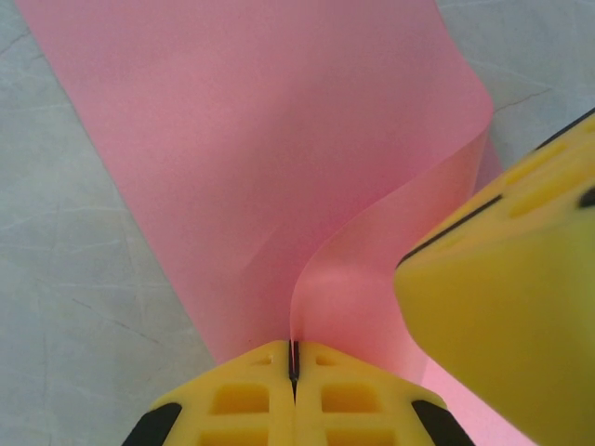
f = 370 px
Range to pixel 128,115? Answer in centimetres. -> 8.4 cm
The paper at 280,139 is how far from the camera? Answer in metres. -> 0.091 m
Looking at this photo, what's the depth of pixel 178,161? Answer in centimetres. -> 8.7 cm
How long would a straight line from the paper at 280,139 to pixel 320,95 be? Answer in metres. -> 0.015 m
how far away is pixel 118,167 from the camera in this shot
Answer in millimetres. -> 85 mm
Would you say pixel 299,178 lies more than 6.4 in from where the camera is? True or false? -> False
